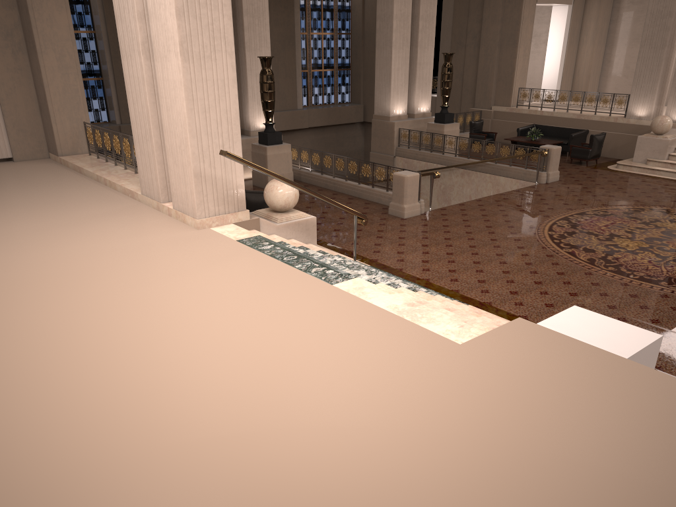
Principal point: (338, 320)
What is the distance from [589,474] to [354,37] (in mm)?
24168

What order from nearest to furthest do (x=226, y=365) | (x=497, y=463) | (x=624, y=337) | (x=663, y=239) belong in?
(x=497, y=463) → (x=226, y=365) → (x=624, y=337) → (x=663, y=239)

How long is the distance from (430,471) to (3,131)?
1143 centimetres

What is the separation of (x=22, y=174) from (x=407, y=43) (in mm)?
11203

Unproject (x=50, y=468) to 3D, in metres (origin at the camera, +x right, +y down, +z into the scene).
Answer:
(-1.57, 0.81, 3.17)

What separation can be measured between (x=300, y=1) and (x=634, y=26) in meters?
12.2

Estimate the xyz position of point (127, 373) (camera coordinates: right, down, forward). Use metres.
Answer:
(-1.48, 0.37, 4.08)

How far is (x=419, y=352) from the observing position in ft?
14.3

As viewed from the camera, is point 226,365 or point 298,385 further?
point 226,365

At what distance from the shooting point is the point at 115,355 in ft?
14.1

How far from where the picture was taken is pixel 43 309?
505 cm

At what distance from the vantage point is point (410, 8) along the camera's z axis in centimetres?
1624

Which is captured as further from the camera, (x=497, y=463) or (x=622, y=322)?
(x=622, y=322)

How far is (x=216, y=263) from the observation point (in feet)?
20.0

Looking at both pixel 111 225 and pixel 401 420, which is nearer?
pixel 401 420

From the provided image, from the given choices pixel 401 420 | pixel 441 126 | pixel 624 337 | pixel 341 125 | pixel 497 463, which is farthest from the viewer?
pixel 341 125

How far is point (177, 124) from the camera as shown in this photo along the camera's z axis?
22.6 ft

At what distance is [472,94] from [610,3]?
20.6 feet

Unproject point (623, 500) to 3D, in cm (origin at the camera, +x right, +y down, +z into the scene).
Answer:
(144, 91, 294)

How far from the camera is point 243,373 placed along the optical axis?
13.4ft

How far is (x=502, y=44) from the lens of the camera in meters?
19.0

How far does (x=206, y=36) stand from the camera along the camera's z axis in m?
6.49

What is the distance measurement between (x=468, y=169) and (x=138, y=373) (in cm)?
1305
